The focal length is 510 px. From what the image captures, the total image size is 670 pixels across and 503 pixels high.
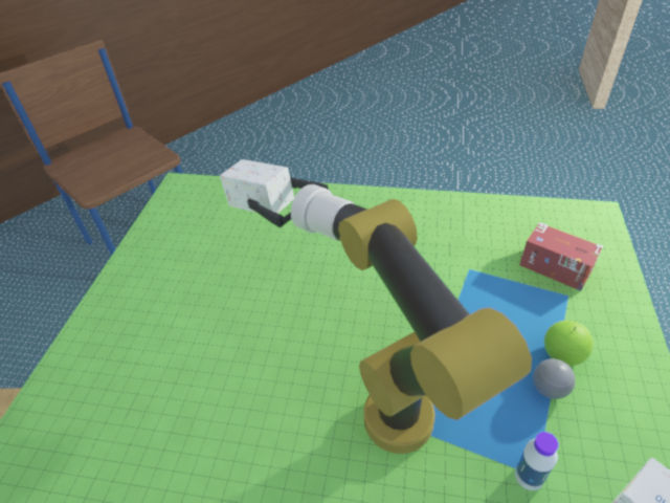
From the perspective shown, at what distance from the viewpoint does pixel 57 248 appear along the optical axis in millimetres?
2458

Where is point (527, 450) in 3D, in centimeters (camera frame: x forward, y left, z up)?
(74.0, -27.7, -28.6)

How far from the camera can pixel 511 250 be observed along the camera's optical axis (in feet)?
3.767

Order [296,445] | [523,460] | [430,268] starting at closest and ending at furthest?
[430,268]
[523,460]
[296,445]

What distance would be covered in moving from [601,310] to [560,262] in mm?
120

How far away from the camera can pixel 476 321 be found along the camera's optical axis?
1.853 ft

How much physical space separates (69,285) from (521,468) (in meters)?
2.108

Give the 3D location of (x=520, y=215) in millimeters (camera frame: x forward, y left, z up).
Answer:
(1232, -446, 87)

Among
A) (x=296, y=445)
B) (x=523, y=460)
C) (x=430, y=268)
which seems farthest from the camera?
(x=296, y=445)

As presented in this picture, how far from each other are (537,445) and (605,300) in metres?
0.450

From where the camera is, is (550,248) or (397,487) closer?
(397,487)

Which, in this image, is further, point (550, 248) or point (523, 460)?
point (550, 248)

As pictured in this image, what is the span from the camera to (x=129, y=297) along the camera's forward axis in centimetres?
110.5

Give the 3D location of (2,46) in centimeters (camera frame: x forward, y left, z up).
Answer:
(226.1, 146.4, 90.2)

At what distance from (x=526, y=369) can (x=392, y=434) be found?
13.00 inches

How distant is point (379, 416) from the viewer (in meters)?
0.841

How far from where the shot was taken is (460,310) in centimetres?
60.5

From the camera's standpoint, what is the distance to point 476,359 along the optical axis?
530 mm

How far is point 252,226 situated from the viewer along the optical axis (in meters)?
1.250

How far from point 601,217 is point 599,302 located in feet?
0.902

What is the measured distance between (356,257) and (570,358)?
41.6 centimetres

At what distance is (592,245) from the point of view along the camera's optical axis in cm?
104.4

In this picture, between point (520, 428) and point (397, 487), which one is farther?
point (520, 428)
